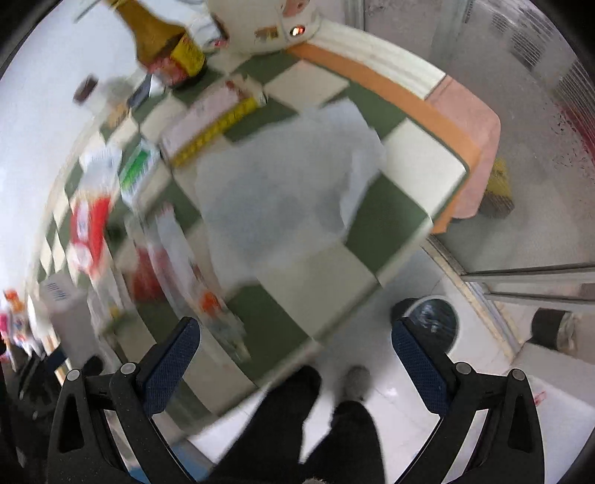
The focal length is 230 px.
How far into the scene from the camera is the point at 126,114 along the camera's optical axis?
279 mm

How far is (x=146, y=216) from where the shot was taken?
226 mm

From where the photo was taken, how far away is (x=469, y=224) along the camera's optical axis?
592 millimetres

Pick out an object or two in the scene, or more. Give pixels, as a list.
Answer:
- barcode [60,293]
- white kettle [264,22]

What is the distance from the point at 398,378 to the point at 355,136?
1030 millimetres

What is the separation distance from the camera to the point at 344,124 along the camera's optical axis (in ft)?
0.621

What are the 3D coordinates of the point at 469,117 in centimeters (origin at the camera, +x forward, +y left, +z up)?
(16.5, -19.2, 15.0)

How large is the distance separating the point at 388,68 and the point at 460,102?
9.4 centimetres

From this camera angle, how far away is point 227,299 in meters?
0.191

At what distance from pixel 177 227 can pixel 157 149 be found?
0.130 meters

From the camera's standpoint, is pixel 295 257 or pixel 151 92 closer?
pixel 295 257

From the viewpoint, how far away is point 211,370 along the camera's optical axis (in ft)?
0.617

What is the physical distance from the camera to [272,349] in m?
0.180

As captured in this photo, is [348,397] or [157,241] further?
[348,397]

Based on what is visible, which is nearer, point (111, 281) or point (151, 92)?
point (111, 281)

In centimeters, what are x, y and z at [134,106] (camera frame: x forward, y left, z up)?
(27.5, 29.4, 26.6)

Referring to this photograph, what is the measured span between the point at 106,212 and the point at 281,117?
0.284 meters

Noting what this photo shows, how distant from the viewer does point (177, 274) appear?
0.671 ft
